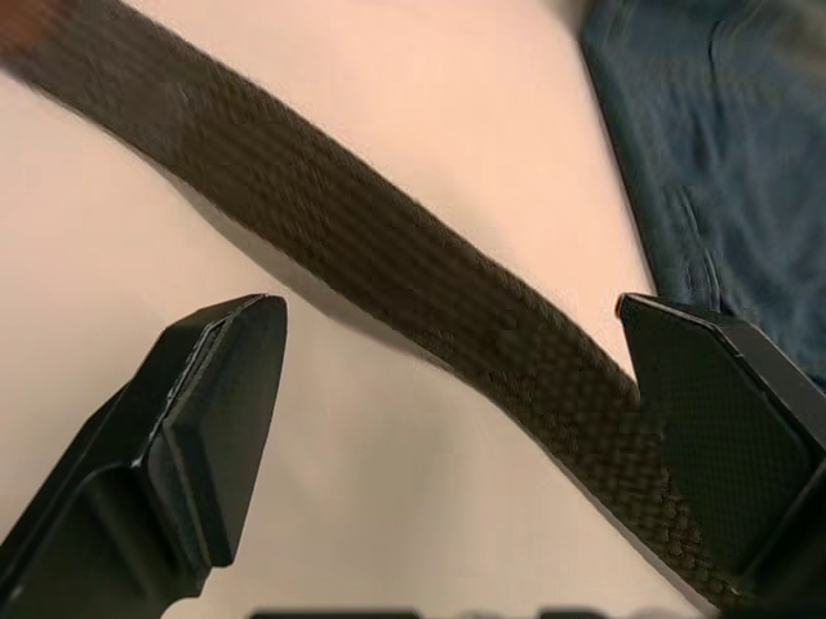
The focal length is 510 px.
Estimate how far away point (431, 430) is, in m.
0.138
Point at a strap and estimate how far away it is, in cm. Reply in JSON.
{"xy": [267, 168], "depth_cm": 15.0}
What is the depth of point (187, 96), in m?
0.150
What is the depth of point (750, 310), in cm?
18.6
